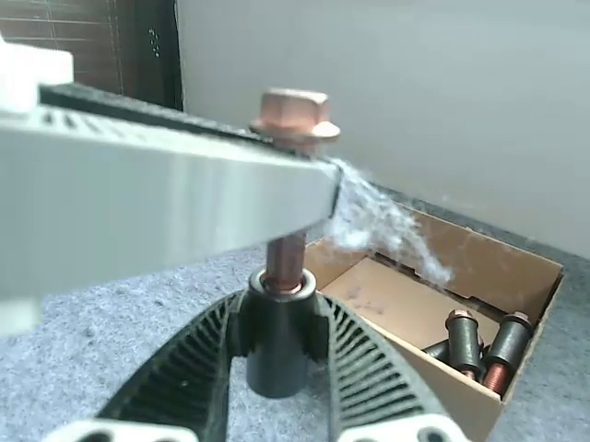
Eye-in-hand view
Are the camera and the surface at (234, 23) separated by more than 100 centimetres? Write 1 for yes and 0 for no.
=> 0
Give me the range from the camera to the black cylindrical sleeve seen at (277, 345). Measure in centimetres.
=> 11.3 centimetres
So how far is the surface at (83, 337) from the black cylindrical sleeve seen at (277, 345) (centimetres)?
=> 22.7 centimetres
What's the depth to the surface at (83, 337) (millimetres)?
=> 284 millimetres
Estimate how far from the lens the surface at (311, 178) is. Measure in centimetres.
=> 9.2 centimetres
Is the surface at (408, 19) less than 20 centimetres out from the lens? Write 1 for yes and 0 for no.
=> 0
